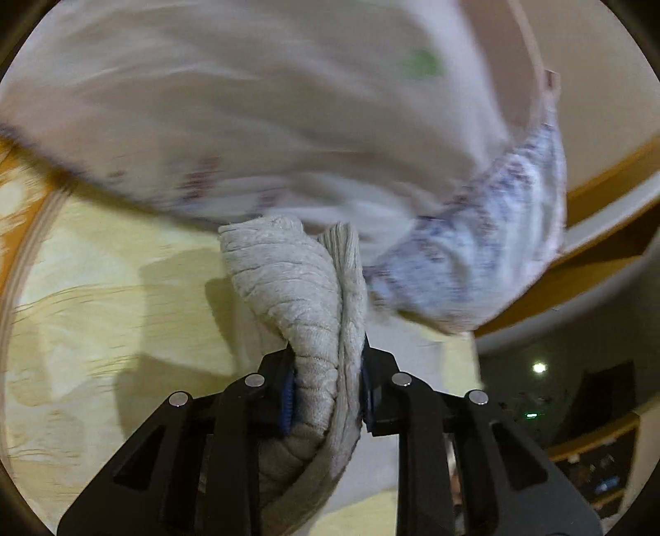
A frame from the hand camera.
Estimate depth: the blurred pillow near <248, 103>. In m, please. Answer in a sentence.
From where the picture was taken, the blurred pillow near <248, 103> is about 0.105 m away.

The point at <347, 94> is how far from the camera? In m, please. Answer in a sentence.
In camera coordinates, the point at <347, 94> has a depth of 0.111 m.

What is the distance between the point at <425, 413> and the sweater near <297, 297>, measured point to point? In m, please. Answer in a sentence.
The direct distance between the point at <425, 413> and the sweater near <297, 297> works out to 0.066 m.

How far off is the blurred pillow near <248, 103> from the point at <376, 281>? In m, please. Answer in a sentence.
The segment joining the point at <376, 281> and the blurred pillow near <248, 103> has a length of 0.262 m.

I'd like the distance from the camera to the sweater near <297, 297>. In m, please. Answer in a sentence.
The camera is separated from the sweater near <297, 297> by 0.103 m.

